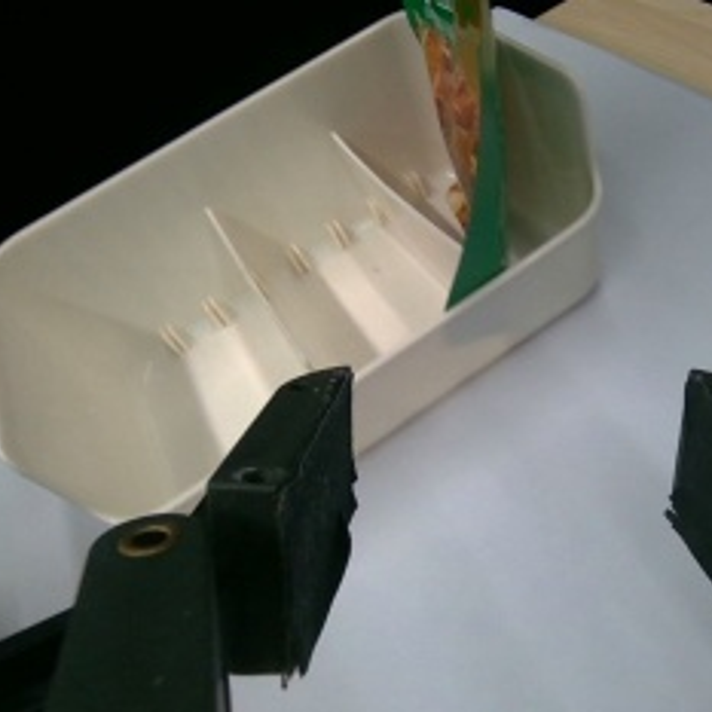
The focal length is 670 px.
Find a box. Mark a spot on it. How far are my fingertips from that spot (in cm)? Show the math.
Where the fingertips would meet: at (503, 405), depth ≈ 11.2 cm
Box: at (145, 337), depth ≈ 33.4 cm
Forward = object depth − fingertip depth = 33.4 − 11.2 = 22.2 cm
Right of the fingertips ≈ -16.3 cm
Down from the fingertips ≈ -2.1 cm
Total distance = √(forward² + right² + down²) = √(22.2² + (-16.3)² + (-2.1)²) = 27.6 cm
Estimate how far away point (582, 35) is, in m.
0.469
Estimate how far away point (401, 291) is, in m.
0.328
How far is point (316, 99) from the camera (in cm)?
30.9
